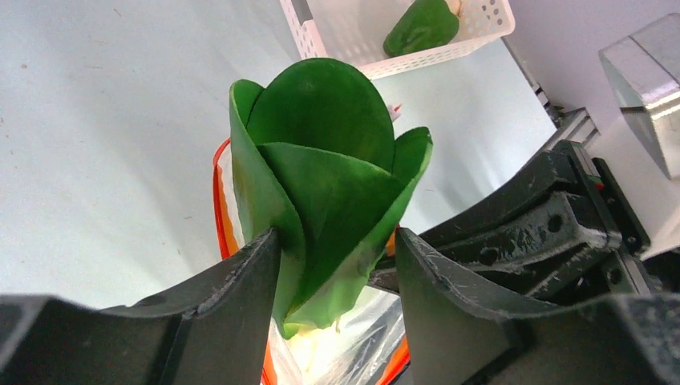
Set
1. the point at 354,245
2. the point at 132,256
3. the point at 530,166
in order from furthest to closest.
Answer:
the point at 132,256, the point at 530,166, the point at 354,245

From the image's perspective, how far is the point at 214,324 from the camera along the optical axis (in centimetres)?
7.4

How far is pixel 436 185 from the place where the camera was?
19.44 inches

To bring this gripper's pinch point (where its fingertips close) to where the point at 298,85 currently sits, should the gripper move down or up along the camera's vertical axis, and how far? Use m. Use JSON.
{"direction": "up", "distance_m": 0.072}

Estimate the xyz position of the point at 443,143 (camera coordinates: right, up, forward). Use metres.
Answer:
(0.147, 0.073, 0.505)

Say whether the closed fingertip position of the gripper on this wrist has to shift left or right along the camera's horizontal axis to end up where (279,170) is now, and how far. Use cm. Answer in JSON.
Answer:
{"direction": "left", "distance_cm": 2.4}

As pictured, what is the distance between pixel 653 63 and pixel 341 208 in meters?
0.112

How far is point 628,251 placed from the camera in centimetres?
13.1

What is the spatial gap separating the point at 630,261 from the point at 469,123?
0.428m

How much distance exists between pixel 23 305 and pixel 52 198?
0.389 m

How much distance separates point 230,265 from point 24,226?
347 mm

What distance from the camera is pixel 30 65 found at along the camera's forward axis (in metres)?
0.337

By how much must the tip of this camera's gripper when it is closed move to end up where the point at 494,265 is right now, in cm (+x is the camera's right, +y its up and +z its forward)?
(7.0, -1.4, 0.6)

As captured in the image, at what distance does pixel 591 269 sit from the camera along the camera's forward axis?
0.137 m

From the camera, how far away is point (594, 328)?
0.039 metres

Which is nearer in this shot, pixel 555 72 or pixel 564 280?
pixel 564 280

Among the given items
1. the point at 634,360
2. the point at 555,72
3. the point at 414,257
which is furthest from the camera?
the point at 555,72

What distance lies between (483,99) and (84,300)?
574 millimetres

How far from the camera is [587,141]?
615mm

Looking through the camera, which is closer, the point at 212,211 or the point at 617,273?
the point at 617,273

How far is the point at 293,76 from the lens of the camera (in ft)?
0.552

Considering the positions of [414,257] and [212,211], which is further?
[212,211]

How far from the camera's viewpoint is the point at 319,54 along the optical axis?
0.360 metres

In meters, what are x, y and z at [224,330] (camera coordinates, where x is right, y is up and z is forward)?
(-0.028, -0.032, 0.080)

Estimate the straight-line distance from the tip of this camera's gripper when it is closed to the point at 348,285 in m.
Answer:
0.027

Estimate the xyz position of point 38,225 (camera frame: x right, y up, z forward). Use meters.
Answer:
(-0.291, -0.031, 0.326)

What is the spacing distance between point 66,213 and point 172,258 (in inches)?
4.21
